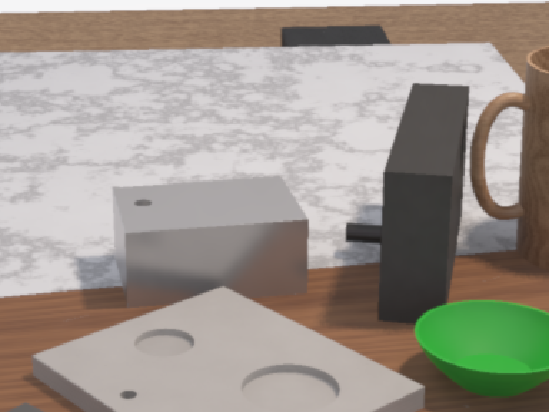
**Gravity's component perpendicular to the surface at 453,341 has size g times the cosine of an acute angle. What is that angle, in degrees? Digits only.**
46

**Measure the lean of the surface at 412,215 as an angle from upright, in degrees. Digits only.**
0

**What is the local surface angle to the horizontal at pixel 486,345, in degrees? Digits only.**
44

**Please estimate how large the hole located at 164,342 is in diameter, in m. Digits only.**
0.035

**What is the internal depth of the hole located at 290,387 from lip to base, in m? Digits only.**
0.005

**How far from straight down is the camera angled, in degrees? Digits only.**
68

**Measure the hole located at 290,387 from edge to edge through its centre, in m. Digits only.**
0.053

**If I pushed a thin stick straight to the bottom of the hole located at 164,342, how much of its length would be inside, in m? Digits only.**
0.004

